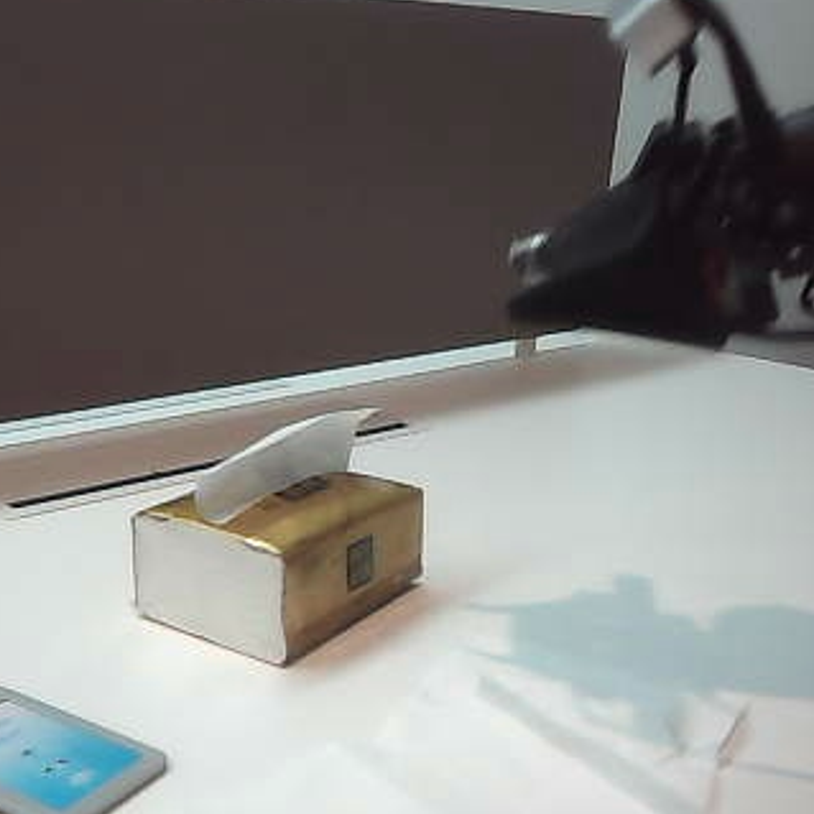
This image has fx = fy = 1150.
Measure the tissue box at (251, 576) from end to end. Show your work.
Real size ≈ 16.1 cm
Edges: (137, 594), (420, 550)
Size in pixels = √((420 - 137)² + (594 - 550)²) = 286 px
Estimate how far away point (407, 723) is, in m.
0.51
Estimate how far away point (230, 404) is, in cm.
101.6
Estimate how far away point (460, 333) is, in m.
1.18
